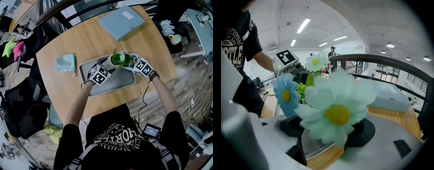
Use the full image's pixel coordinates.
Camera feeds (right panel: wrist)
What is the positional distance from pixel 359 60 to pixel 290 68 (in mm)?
600

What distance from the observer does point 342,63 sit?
61.6 centimetres

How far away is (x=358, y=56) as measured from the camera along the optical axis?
43.6cm

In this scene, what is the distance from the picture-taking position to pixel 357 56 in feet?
1.437

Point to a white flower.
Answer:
(337, 111)

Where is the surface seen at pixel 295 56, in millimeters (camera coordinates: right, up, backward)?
(-127, 120, -169)

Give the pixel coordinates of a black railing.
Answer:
(381,62)

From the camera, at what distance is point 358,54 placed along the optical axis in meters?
0.428

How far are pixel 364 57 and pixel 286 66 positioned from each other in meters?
0.609

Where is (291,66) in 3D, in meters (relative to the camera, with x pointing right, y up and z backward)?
(-0.127, 0.069, -0.155)

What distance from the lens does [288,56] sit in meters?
0.151

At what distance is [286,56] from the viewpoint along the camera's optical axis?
14.4cm

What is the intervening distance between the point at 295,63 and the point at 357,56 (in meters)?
0.568

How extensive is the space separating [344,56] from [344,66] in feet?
0.417

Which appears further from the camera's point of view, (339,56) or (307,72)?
(339,56)

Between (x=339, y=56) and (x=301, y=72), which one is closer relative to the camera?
(x=301, y=72)

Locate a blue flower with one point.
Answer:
(286, 94)

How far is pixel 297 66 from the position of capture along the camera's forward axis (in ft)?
0.548

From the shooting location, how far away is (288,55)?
5.99 inches
